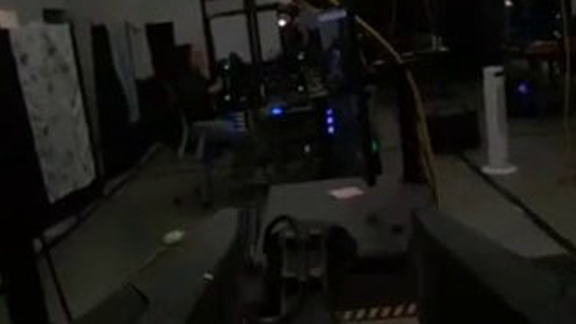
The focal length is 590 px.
Does the point at (x=178, y=31) lie farther from the camera than the point at (x=517, y=207)?
Options: Yes | No
Answer: Yes
how far is the point at (x=84, y=176) from the point at (x=89, y=143) in real life
No need to be exact.
Answer: 1 foot
distance from camera to the point at (x=288, y=158)?
Options: 27 feet | 15 feet
Answer: 15 feet
